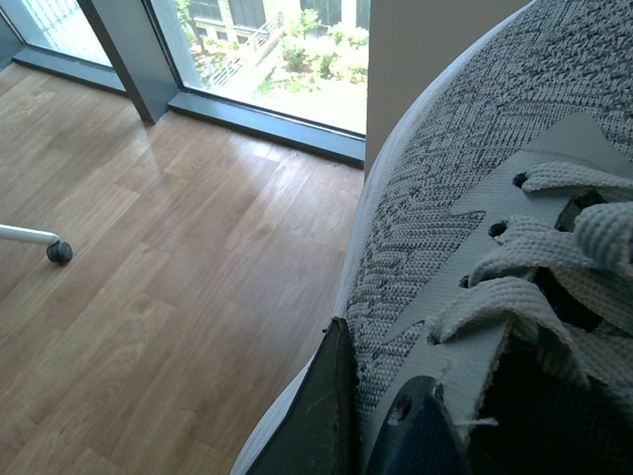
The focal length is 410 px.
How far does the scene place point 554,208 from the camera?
0.272ft

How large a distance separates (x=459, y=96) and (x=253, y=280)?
91.1cm

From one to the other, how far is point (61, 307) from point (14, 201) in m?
0.479

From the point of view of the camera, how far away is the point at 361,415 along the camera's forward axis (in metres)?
0.074

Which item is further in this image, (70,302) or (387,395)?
(70,302)

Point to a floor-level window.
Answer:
[285, 57]

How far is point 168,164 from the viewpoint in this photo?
128.6cm

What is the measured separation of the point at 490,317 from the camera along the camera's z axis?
0.072 metres

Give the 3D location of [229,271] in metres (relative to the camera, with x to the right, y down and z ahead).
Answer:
(-0.220, 0.087, 1.019)

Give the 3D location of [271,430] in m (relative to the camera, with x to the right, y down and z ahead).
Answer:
(-0.012, 0.051, 0.105)

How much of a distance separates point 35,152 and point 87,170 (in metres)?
0.251

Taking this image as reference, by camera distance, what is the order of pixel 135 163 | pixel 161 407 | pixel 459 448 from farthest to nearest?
1. pixel 135 163
2. pixel 161 407
3. pixel 459 448

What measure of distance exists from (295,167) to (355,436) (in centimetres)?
118.5

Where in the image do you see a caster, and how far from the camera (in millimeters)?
[60,252], 1064 millimeters

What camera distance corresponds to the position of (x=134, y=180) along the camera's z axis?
125.3 centimetres

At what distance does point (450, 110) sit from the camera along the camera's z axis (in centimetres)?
11.9

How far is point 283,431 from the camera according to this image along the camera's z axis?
0.205 ft

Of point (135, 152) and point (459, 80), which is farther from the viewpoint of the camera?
point (135, 152)

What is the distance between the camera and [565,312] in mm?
75
